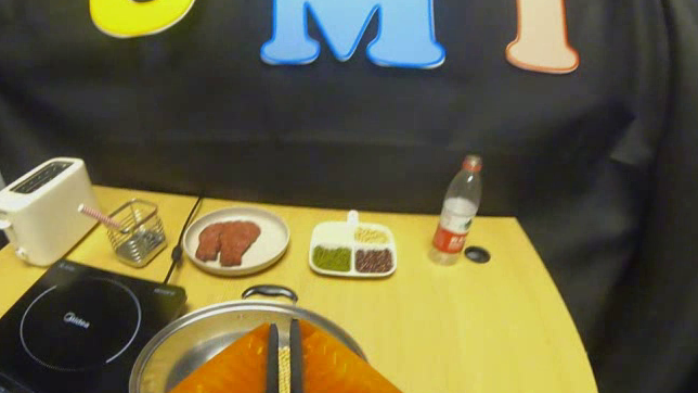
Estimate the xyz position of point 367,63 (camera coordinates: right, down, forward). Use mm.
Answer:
(43, -272, 595)

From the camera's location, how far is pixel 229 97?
2.056ft

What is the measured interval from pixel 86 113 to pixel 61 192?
0.275 metres

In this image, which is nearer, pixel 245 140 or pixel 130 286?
pixel 130 286

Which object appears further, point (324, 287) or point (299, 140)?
point (299, 140)

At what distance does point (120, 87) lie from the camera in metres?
0.596

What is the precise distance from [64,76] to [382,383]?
2.950 ft

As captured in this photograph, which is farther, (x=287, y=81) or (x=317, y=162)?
(x=317, y=162)

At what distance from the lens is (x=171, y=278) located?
21.63 inches

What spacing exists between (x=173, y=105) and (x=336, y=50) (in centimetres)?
35.9

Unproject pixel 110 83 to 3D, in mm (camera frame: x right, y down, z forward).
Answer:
(-509, -283, 587)

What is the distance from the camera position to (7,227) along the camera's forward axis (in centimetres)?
38.5

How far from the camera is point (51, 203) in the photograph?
458 mm

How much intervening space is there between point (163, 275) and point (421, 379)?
0.474 meters

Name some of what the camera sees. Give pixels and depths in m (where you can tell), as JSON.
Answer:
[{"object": "black glass induction cooktop", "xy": [75, 341]}, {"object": "light wooden table", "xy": [492, 346], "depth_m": 0.472}]

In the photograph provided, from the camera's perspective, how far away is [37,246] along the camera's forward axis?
431 millimetres

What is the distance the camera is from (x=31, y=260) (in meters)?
0.435

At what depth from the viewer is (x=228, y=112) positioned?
2.118ft
